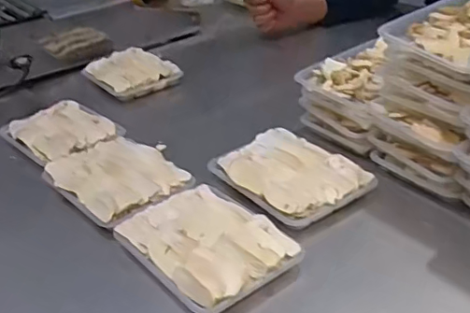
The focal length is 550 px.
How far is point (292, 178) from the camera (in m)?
0.68
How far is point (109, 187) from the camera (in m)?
0.71
